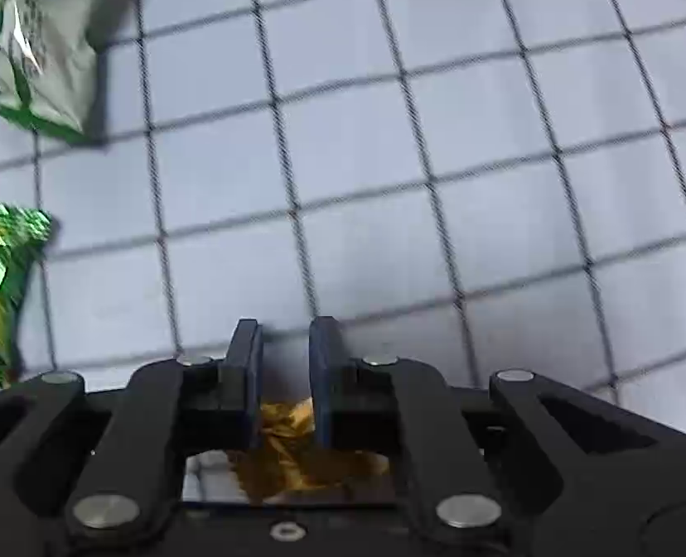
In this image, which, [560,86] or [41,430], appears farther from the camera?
[560,86]

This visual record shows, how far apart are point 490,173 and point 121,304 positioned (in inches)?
4.70

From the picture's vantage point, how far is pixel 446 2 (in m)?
0.189

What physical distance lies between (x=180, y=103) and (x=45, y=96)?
4.4 cm

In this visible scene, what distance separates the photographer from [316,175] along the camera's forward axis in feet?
0.603

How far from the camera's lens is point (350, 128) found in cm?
18.5

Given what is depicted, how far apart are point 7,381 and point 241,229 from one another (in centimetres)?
9.0

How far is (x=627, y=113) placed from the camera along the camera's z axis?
0.182 meters

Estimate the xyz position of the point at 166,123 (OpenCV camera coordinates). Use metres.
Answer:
(-0.057, -0.049, 0.188)

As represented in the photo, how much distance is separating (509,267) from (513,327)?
0.058 ft

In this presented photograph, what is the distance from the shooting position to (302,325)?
0.585 feet

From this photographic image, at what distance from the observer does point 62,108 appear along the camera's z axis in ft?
0.560

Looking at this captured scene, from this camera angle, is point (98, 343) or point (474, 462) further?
point (98, 343)

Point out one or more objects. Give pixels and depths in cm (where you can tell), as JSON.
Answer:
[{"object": "gold-wrapped candy", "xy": [289, 455]}, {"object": "white-and-green packet", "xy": [40, 50], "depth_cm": 16.7}]

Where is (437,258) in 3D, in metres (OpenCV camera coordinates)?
(0.028, -0.005, 0.180)

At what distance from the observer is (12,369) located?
0.177 metres

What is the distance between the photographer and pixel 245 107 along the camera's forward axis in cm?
18.8
